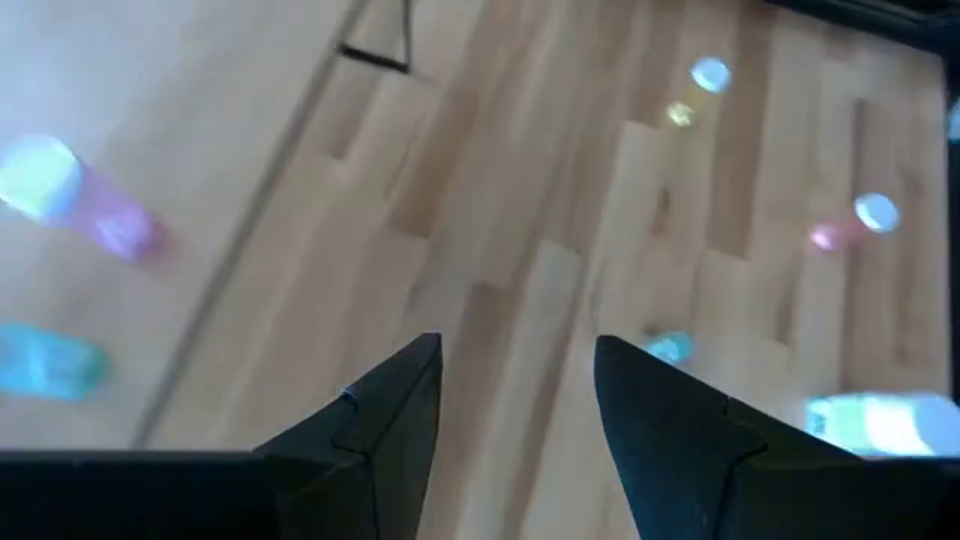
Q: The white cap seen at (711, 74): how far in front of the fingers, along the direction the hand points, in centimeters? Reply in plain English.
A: The white cap seen at (711, 74) is 33.9 centimeters ahead.
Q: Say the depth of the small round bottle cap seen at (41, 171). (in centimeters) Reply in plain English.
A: Close to 17.3 centimeters.
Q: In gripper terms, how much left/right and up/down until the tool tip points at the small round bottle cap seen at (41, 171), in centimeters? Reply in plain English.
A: 16.9 centimeters left and 3.1 centimeters up should do it.
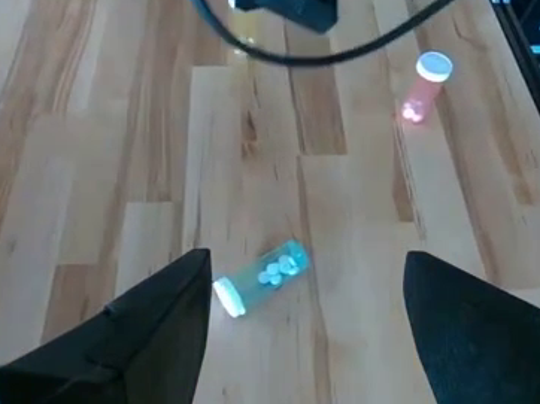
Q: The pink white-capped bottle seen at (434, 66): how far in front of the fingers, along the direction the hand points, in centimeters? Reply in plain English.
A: The pink white-capped bottle seen at (434, 66) is 29.2 centimeters ahead.
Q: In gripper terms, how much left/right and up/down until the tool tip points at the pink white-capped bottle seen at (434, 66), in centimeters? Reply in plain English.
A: 11.5 centimeters right and 1.8 centimeters up should do it.
